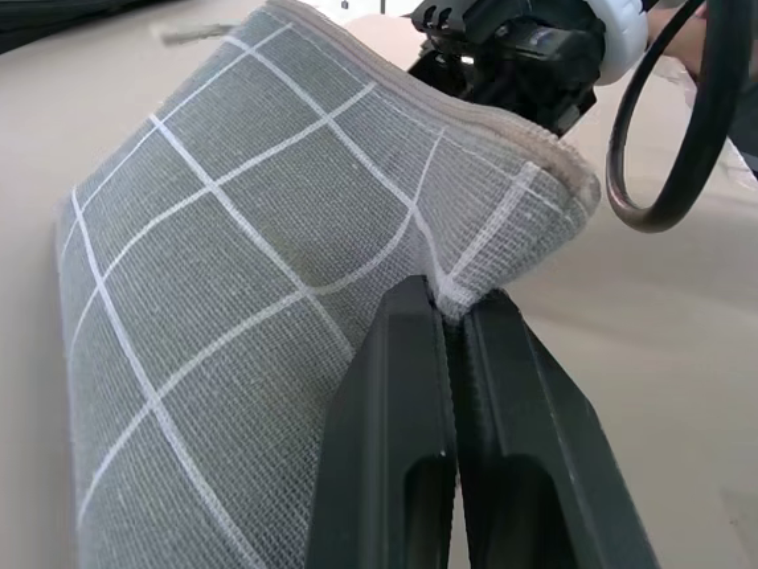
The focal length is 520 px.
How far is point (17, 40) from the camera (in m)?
0.429
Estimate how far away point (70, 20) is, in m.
0.481
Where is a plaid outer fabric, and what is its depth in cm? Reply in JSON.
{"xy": [304, 177], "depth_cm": 12.8}
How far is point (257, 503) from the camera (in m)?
0.079
